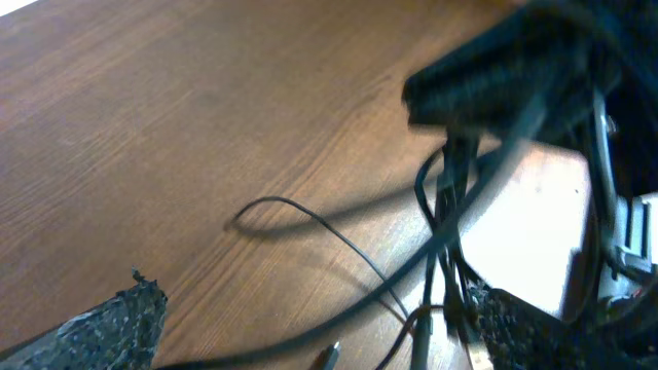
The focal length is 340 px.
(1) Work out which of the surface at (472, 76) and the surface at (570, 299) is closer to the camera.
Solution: The surface at (472, 76) is closest.
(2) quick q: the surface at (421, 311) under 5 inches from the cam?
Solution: No
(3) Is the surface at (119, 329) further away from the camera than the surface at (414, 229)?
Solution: No
